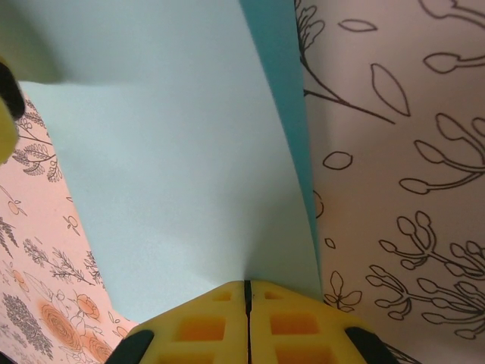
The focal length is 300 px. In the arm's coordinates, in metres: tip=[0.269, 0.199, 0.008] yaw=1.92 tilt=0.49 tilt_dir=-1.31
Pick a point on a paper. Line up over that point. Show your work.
Paper: at (162, 117)
Going straight down, the gripper lands at: (249, 292)
Offset right in the image ≈ -0.025 m
Offset up in the image ≈ 0.053 m
Image right, in the arm's axes = (cos(yaw), sin(yaw)) = (cos(1.92), sin(1.92)) = (-0.342, 0.940)
Image up, in the arm's axes = (-sin(yaw), cos(yaw)) = (-0.940, -0.342)
Move = offset right · image right + offset up · image up = -0.025 · (-0.342, 0.940) + 0.053 · (-0.940, -0.342) = (-0.041, -0.042) m
Goal = tip + move = (0.269, 0.199) + (-0.041, -0.042) = (0.228, 0.157) m
Distance to move = √((-0.041)² + (-0.042)²) = 0.059 m
Already lined up (within 0.02 m)? 0.059 ≥ 0.02, so no
